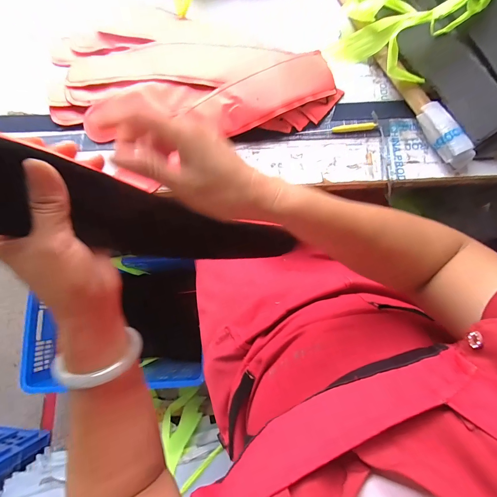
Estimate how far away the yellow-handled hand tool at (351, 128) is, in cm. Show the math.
Edges: (331, 130), (378, 126)
Actual span across the line of sight ≈ 8.6 cm
Span in pixels = √((378 - 331)² + (130 - 126)²) = 47 px
Focal length ≈ 270 px
Distance from the camera = focal length · actual span / span in pixels = 270 · 8.6 / 47 = 49.4 cm
